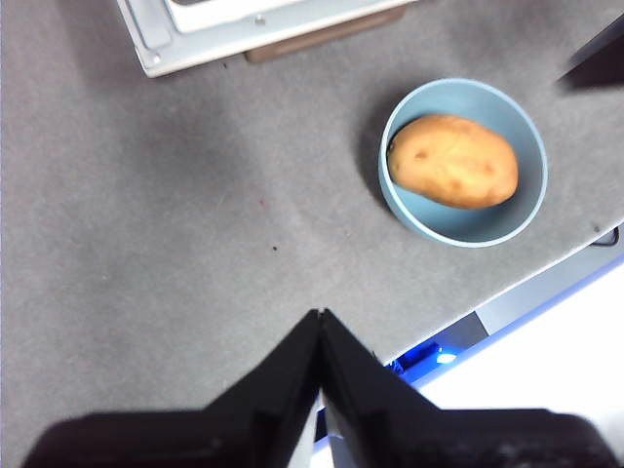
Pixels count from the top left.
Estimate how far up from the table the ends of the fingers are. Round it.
20 centimeters.

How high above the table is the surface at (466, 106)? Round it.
4 centimeters.

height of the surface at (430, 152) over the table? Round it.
5 centimeters.

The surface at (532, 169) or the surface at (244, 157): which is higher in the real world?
The surface at (532, 169).

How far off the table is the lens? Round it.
32 centimeters.

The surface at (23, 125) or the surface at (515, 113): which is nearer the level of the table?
The surface at (23, 125).

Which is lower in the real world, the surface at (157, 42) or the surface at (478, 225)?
The surface at (478, 225).

